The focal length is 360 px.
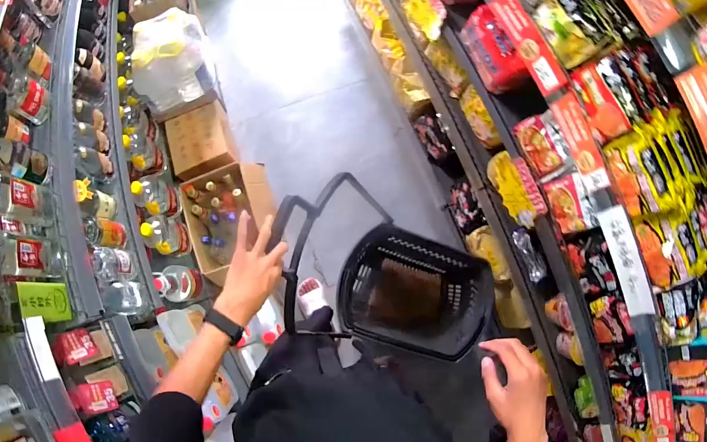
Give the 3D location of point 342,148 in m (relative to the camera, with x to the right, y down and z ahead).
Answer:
(-0.052, -0.314, 1.538)

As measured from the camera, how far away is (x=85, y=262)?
537 millimetres

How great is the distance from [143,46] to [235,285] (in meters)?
0.914

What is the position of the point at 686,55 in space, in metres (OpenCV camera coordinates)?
(0.506, -0.243, 0.316)

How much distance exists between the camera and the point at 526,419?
36.5cm

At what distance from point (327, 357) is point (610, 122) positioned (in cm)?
69.2

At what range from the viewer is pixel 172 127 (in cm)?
120.4

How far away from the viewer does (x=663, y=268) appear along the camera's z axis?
504mm

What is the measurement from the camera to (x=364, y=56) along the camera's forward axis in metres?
1.506

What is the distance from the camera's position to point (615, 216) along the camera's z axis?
1.859 feet

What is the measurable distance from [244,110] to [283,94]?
194mm

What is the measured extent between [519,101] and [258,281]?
796mm

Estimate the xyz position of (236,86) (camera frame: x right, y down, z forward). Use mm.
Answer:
(-564, -618, 1536)

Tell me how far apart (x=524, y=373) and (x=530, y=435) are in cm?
8.9

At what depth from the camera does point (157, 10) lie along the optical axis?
104.6 centimetres

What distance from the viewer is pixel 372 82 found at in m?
1.531

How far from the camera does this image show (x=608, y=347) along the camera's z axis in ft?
2.403

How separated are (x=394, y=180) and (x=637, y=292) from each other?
1114 millimetres
